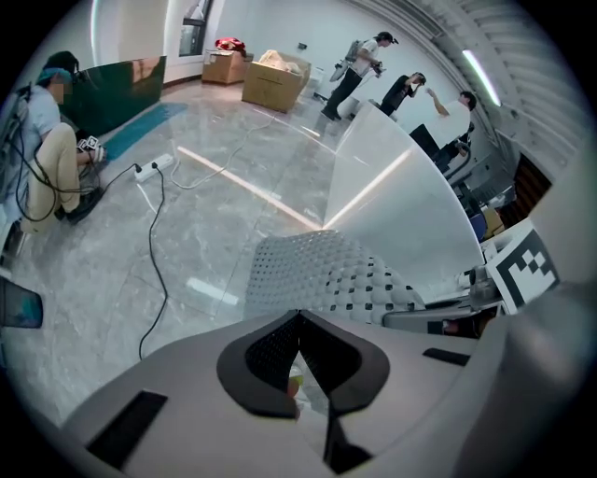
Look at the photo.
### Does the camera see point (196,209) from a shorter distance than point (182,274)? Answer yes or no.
no

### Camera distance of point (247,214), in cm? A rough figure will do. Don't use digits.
sixty-four centimetres

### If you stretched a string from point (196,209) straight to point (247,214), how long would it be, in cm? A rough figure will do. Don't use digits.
twenty-four centimetres

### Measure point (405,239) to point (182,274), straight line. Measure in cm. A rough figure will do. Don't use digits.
eighty-four centimetres

